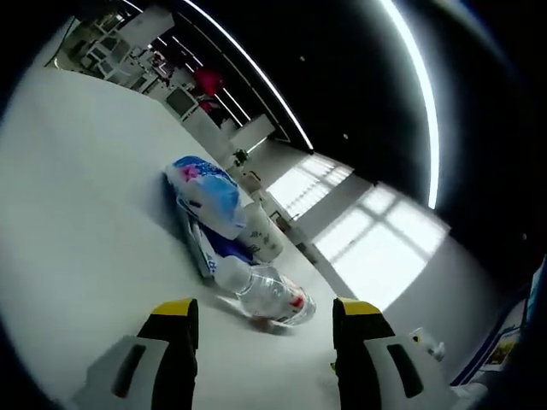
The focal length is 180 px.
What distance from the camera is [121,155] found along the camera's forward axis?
7.37 inches

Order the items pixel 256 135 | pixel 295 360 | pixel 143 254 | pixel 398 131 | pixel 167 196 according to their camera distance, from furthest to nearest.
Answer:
pixel 256 135, pixel 398 131, pixel 167 196, pixel 295 360, pixel 143 254

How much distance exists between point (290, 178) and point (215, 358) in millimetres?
4900

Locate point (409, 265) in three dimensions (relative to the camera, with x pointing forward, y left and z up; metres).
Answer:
(1.901, -1.947, -0.671)

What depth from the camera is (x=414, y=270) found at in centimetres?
181.3

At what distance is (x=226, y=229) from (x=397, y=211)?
315.3cm

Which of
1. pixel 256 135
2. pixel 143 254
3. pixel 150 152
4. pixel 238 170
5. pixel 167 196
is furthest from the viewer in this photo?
pixel 256 135

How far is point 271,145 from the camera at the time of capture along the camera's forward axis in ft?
20.346

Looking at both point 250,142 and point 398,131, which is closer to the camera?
point 398,131

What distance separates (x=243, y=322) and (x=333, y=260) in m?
2.778

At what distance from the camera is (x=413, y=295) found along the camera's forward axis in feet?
5.300

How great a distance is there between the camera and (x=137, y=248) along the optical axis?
0.132 meters

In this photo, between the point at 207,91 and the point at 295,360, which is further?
the point at 207,91

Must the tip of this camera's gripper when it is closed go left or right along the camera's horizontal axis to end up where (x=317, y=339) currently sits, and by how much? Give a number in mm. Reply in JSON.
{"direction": "right", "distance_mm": 110}

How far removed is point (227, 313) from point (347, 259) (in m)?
2.757

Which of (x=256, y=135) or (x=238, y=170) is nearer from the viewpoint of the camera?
(x=238, y=170)

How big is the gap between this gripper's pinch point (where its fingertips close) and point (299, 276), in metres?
0.653

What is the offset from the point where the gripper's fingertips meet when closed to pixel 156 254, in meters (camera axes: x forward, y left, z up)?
(0.027, 0.109, 0.013)

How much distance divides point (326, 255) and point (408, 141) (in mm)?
2221

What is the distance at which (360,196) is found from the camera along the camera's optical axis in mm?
3172

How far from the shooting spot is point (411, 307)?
153.6 centimetres

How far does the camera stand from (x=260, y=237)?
33.7 centimetres

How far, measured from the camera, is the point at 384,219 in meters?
2.587

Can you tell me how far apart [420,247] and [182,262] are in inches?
114.05

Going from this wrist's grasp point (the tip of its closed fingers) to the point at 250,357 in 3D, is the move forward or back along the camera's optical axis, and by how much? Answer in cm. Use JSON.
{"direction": "forward", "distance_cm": 2.3}

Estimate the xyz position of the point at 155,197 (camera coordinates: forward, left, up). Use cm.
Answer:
(21.5, 15.9, 2.7)

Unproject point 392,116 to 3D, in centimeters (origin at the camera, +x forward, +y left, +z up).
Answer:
(177.5, -168.8, 138.0)
